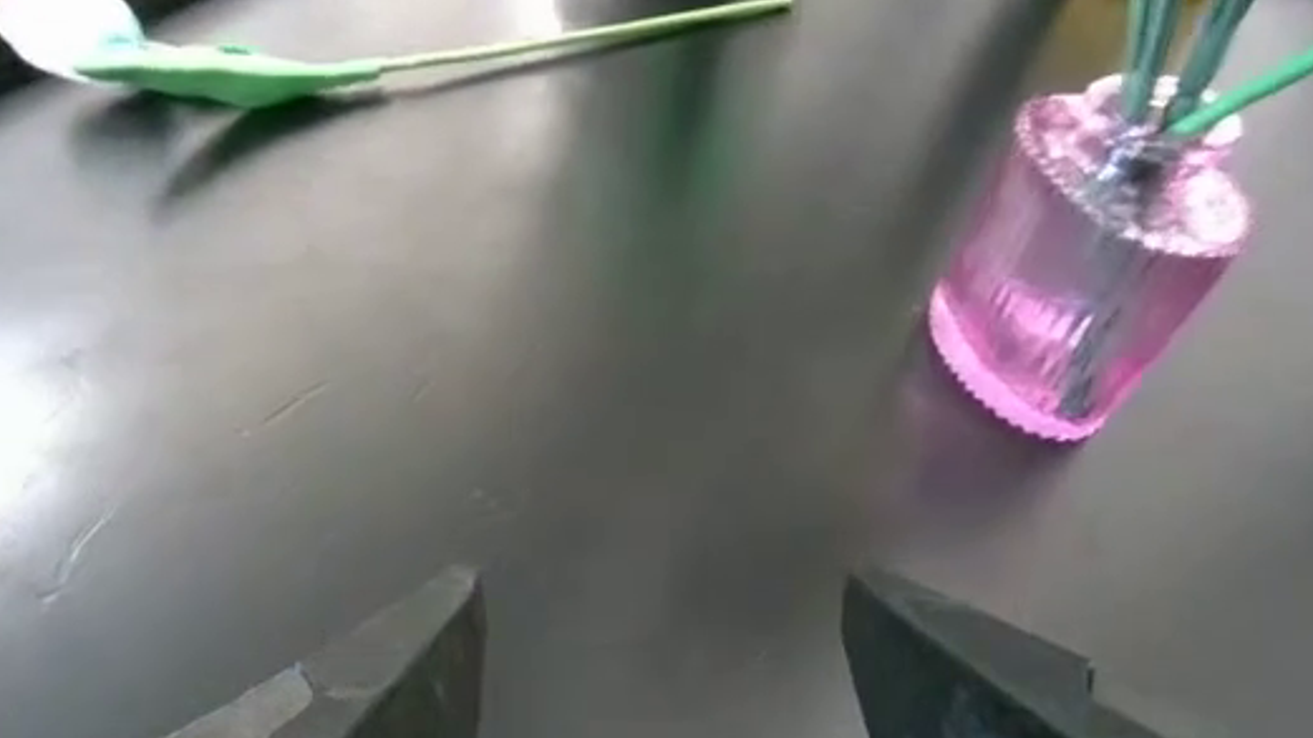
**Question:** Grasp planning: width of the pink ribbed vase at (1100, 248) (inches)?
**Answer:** 2.2

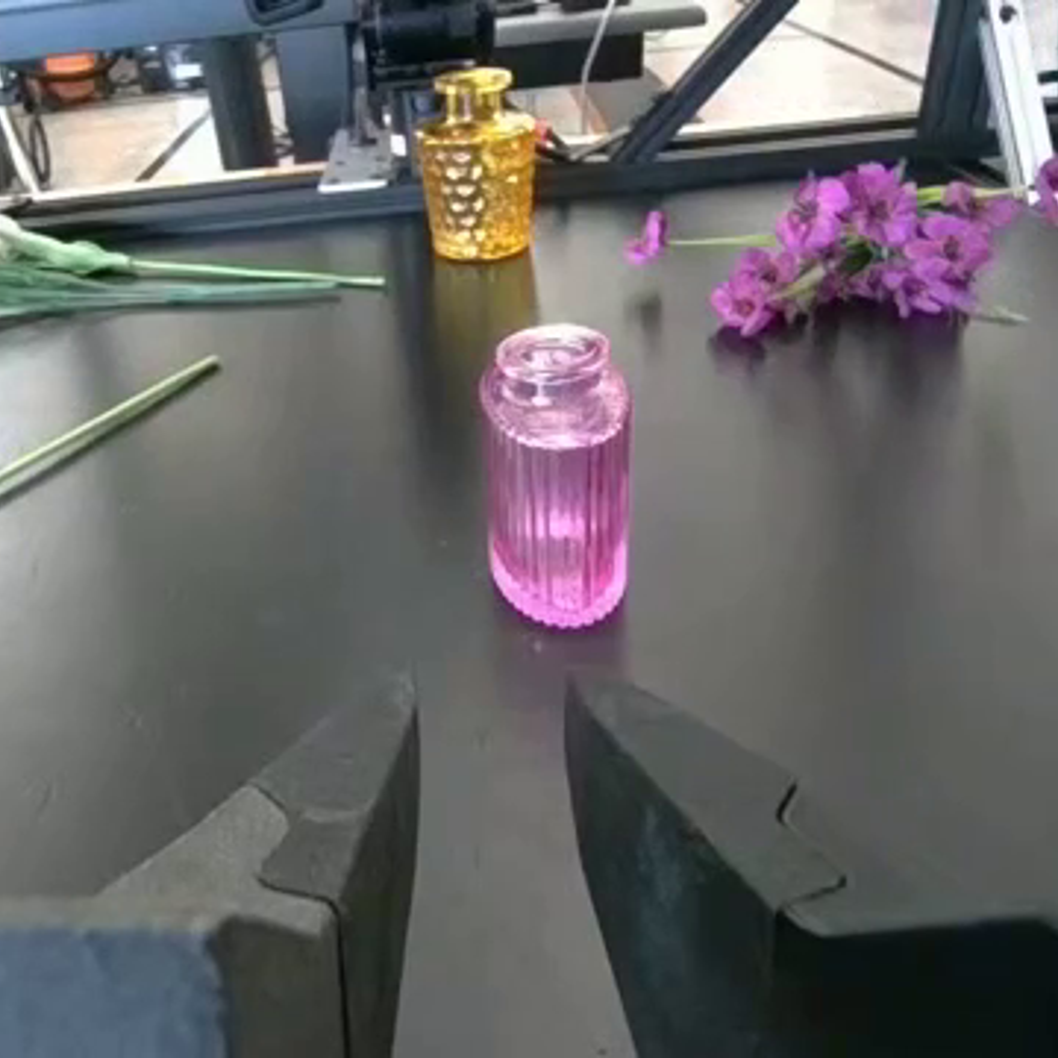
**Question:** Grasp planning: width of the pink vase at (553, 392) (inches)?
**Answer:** 1.6

